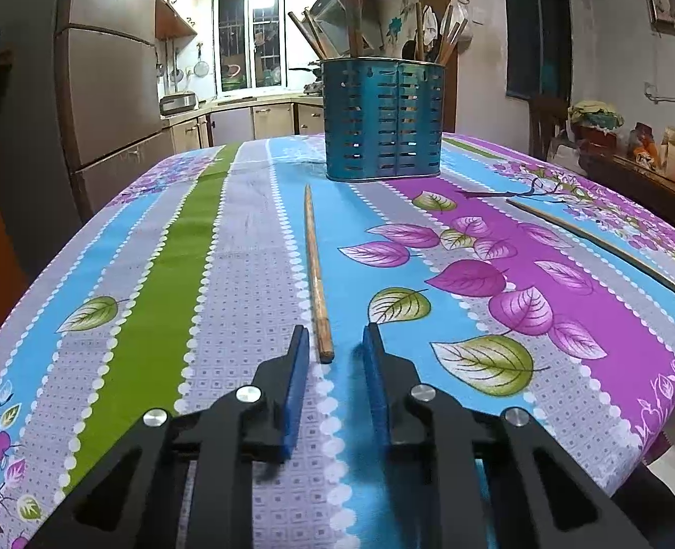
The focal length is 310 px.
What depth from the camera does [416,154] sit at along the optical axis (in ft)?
1.087

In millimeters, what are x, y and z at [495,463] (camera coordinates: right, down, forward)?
(40, 48, 60)

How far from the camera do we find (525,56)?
122.9 cm

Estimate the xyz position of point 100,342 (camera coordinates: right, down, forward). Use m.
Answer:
(-0.127, 0.038, 0.127)

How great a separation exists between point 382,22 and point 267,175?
2.109 m

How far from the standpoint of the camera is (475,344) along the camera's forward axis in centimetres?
12.7

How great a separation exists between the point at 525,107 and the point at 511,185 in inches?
62.23

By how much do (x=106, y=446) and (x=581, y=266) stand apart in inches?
11.48

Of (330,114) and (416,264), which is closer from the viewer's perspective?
(416,264)

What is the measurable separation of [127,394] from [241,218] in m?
0.180

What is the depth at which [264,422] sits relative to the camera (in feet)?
0.237

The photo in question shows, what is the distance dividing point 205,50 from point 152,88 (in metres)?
2.397

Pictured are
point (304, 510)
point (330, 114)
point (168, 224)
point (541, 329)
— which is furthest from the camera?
point (330, 114)

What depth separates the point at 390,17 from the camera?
1.508 m

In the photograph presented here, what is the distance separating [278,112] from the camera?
255.5 centimetres

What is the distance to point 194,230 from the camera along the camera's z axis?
0.236 meters

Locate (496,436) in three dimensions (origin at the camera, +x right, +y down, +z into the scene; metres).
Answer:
(0.039, 0.041, 0.062)

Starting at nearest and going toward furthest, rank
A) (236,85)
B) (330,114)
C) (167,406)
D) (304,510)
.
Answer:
(304,510) → (167,406) → (330,114) → (236,85)

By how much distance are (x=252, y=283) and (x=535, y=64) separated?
2126 millimetres

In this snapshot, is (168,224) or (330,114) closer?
(168,224)

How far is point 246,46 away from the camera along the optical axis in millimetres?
2563

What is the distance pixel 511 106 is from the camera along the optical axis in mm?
1322

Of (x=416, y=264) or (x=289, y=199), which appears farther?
(x=289, y=199)
